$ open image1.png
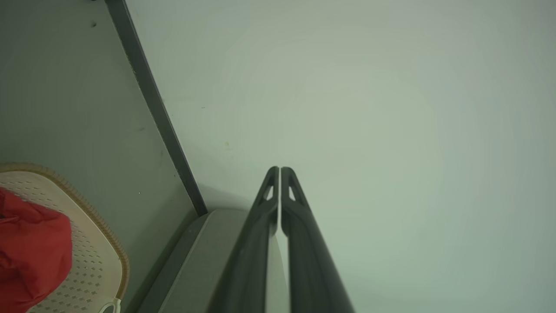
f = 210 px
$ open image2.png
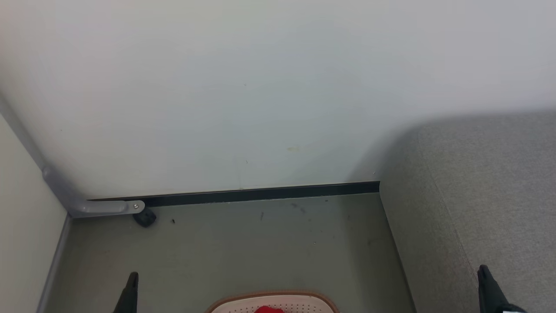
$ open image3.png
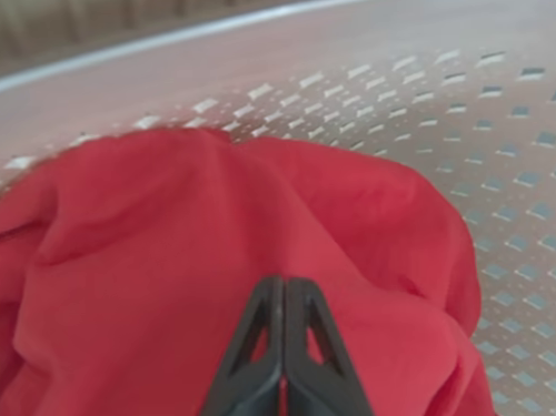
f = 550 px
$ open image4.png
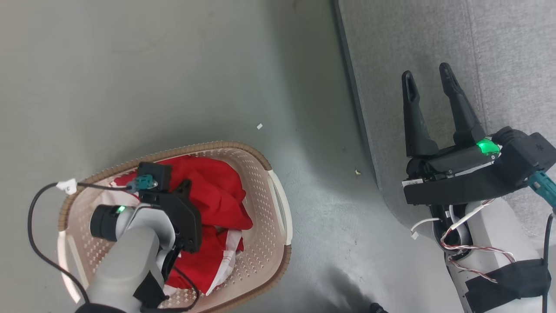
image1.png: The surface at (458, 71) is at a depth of 13.0 inches.
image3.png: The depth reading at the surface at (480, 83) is 6.4 inches.
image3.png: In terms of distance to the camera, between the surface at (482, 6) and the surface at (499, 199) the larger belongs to the surface at (499, 199).
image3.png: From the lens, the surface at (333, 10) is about 4.0 inches away.
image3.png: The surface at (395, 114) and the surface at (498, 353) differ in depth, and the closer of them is the surface at (395, 114).
